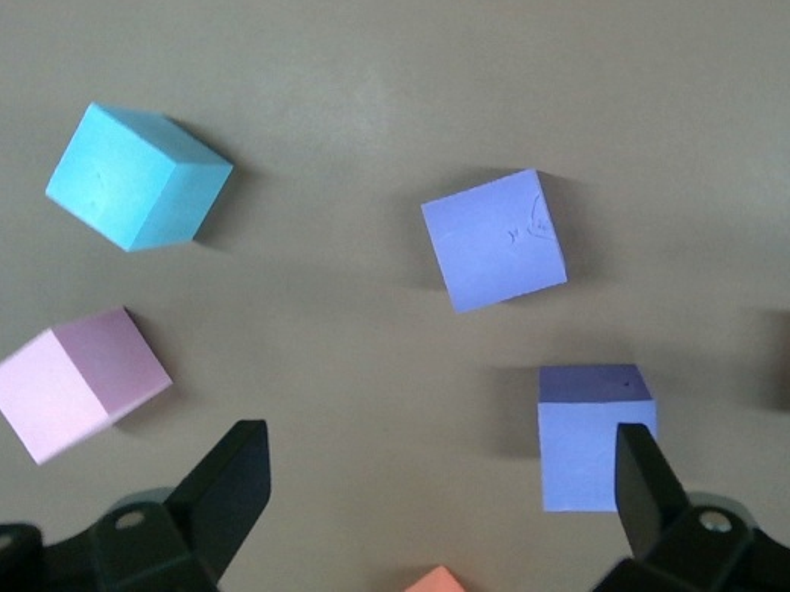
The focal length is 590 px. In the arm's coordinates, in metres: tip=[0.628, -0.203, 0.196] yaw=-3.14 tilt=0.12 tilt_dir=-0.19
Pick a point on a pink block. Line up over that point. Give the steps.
Pink block: pixel (87, 371)
Spot straight below the gripper: (500, 313)
Gap right in the image ≈ -0.239 m
Gap up in the image ≈ -0.027 m
Image right, in the arm's axes = (cos(yaw), sin(yaw)) = (cos(-3.14), sin(-3.14)) = (-1.000, -0.002)
Image up, in the arm's axes = (-sin(yaw), cos(yaw)) = (0.002, -1.000)
Move = gap right × image right + gap up × image up = -0.239 × (-1.000, -0.002) + (-0.027) × (0.002, -1.000) = (0.239, 0.027) m
Goal = tip + move = (0.628, -0.203) + (0.239, 0.027) = (0.867, -0.176) m
Distance to move = √(0.239² + 0.027²) = 0.241 m
Lined up before moving (within 0.02 m)? 0.241 ≥ 0.02, so no
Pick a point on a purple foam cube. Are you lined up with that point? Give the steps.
Purple foam cube: pixel (492, 231)
Spot straight below the gripper: (500, 313)
Gap right in the image ≈ 0.002 m
Gap up in the image ≈ 0.054 m
Image right, in the arm's axes = (cos(yaw), sin(yaw)) = (cos(-3.14), sin(-3.14)) = (-1.000, -0.002)
Image up, in the arm's axes = (-sin(yaw), cos(yaw)) = (0.002, -1.000)
Move = gap right × image right + gap up × image up = 0.002 × (-1.000, -0.002) + 0.054 × (0.002, -1.000) = (-0.002, -0.054) m
Goal = tip + move = (0.628, -0.203) + (-0.002, -0.054) = (0.626, -0.257) m
Distance to move = √((-0.002)² + (-0.054)²) = 0.054 m
Lined up (within 0.02 m)? 0.054 ≥ 0.02, so no
